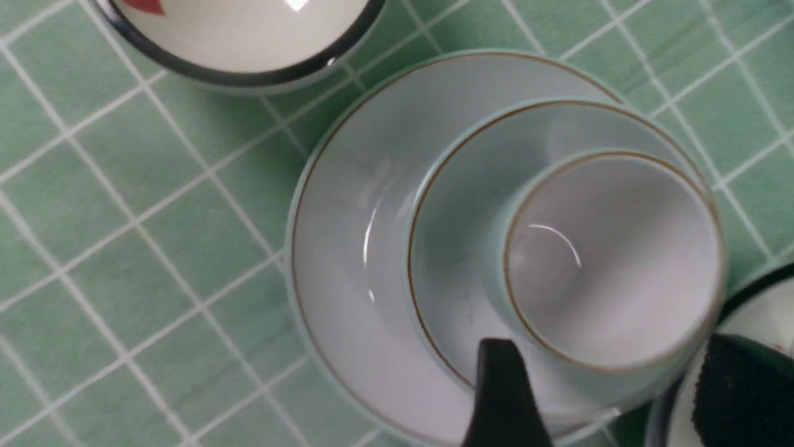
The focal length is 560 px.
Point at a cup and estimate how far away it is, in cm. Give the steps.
Pixel: (593, 207)
Edges: (512, 327), (705, 197)
Apparent size = sqrt((705 - 512)^2 + (327 - 197)^2) = 233 px
Actual size: about 7.3 cm
Depth = focal length * actual size / apparent size = 560 * 7.3 / 233 = 17.5 cm
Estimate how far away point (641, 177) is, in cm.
18.0
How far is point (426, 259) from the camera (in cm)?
22.0
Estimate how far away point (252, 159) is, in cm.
25.3
